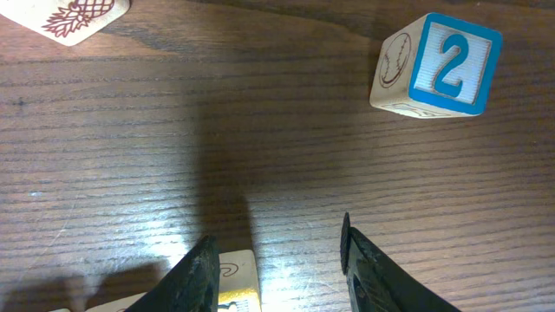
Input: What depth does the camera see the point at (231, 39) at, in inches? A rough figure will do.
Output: 4 in
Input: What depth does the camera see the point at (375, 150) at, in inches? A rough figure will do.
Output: 5 in
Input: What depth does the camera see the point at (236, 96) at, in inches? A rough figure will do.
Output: 5 in
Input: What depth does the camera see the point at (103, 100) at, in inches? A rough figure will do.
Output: 4 in
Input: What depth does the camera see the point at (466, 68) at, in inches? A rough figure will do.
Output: 4 in
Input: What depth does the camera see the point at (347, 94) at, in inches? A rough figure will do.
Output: 5 in
